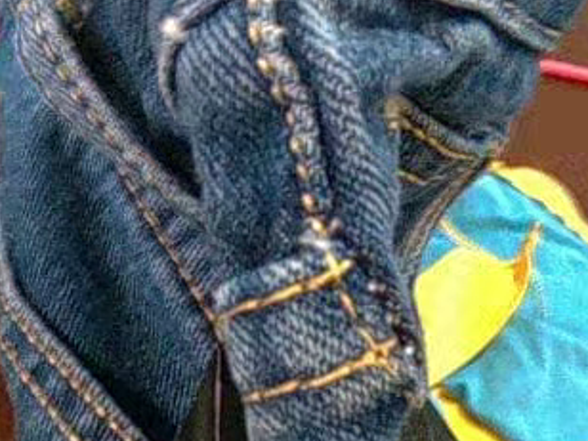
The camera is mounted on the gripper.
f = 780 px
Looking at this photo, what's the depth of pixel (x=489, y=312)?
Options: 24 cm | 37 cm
37 cm
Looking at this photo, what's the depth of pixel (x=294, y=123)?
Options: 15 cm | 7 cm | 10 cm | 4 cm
7 cm
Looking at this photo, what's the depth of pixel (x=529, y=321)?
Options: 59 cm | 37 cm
37 cm
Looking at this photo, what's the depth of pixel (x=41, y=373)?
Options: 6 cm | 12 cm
12 cm
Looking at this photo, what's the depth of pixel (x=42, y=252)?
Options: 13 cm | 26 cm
13 cm
